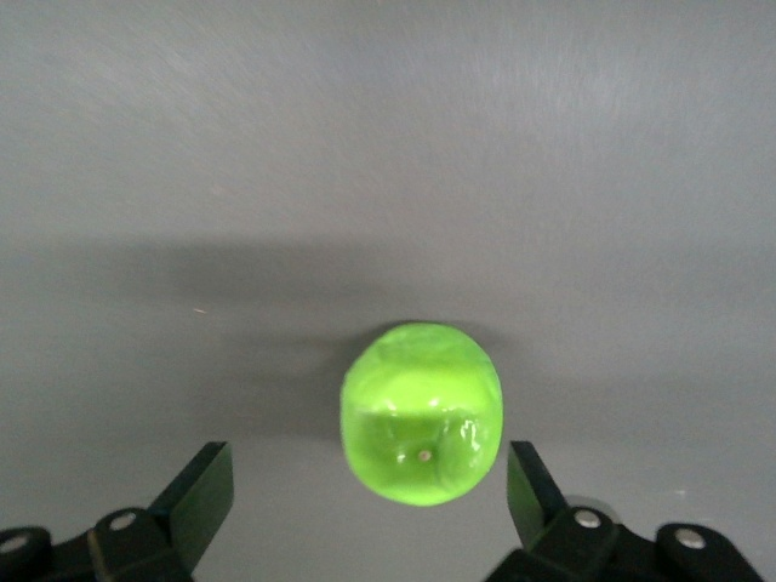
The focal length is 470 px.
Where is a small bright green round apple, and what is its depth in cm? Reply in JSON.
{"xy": [421, 417], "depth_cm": 17.2}
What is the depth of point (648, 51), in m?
0.21
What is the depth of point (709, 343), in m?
0.24
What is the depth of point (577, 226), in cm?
22.9
